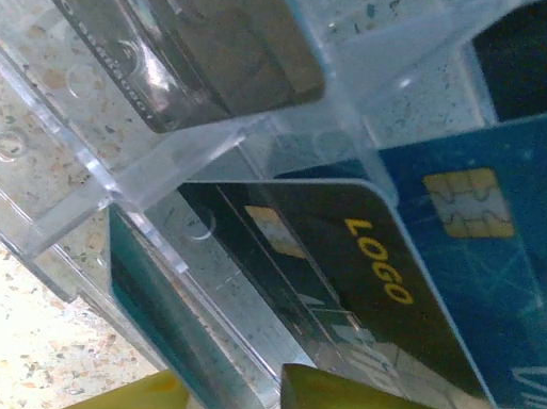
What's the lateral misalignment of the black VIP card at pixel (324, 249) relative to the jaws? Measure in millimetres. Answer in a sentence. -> With respect to the gripper tips, the lateral displacement of the black VIP card at pixel (324, 249) is 12 millimetres to the right.
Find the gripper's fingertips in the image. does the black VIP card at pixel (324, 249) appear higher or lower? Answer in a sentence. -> In the image, the black VIP card at pixel (324, 249) appears higher than the gripper's fingertips.
